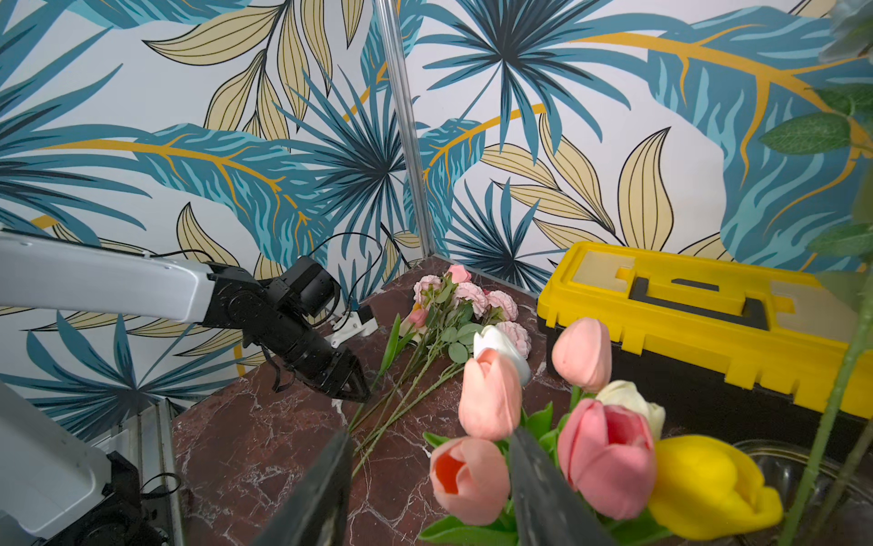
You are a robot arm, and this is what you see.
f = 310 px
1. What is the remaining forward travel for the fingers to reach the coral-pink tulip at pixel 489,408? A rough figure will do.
5 centimeters
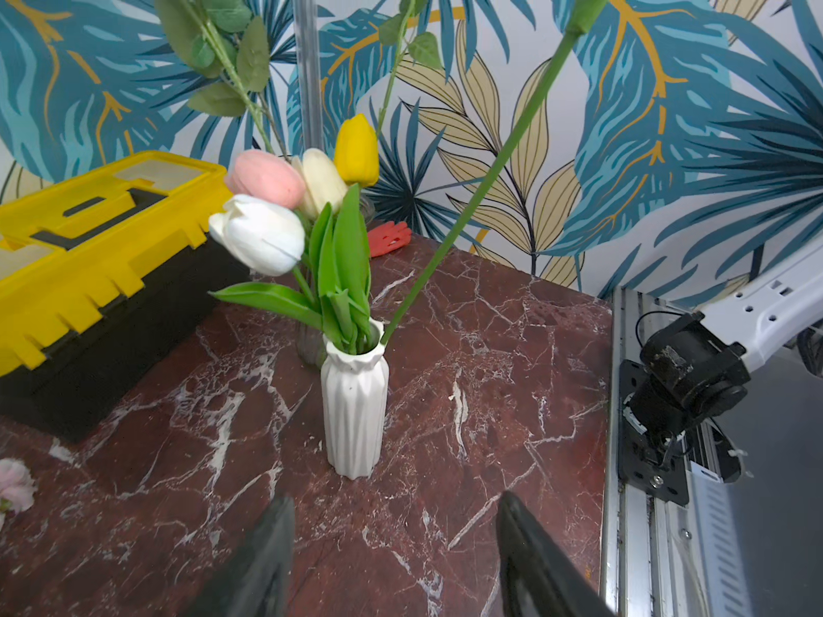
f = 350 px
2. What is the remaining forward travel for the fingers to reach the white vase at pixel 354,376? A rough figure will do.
17 centimeters
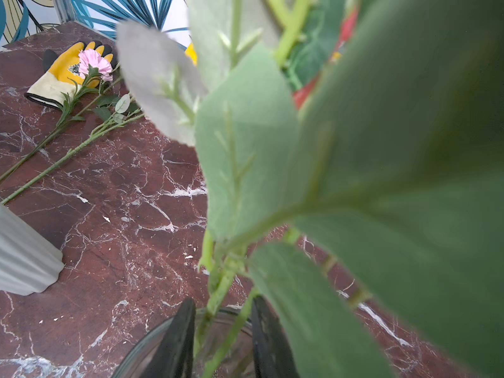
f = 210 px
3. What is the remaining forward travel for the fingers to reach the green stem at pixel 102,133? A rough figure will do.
35 centimeters
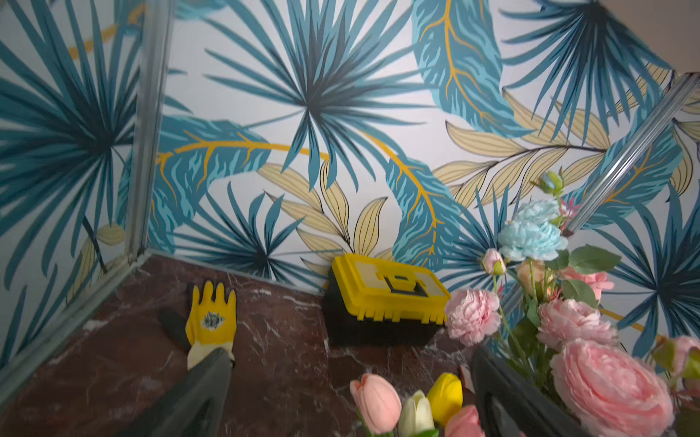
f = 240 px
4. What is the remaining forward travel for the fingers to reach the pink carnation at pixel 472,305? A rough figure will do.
17 centimeters
